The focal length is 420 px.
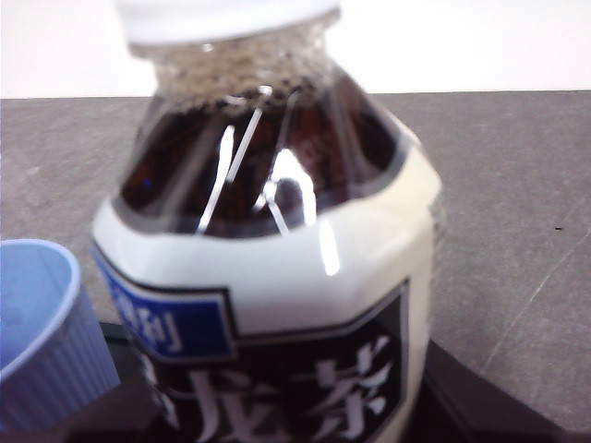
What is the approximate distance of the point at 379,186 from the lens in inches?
2.35

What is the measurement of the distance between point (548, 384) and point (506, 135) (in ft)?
0.988

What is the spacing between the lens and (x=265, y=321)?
0.049 m

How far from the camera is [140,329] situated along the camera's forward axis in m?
0.054

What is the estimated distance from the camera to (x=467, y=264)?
0.289 m

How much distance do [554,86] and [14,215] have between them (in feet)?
2.006

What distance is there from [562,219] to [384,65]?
0.302m

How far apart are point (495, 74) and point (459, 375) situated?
52.4 centimetres

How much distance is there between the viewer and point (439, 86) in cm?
53.3

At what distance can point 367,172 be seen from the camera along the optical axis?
0.197 feet

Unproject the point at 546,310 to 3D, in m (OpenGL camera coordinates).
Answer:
(0.146, -0.055, -0.252)

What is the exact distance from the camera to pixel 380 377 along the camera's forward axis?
0.060m

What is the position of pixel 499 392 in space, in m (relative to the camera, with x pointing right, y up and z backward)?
(0.036, -0.032, -0.077)

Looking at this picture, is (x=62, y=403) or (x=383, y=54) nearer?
(x=62, y=403)

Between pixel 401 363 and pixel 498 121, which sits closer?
pixel 401 363

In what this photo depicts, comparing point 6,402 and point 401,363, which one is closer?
point 401,363

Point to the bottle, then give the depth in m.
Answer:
(269,278), 0.048 m

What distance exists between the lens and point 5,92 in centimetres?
64.2
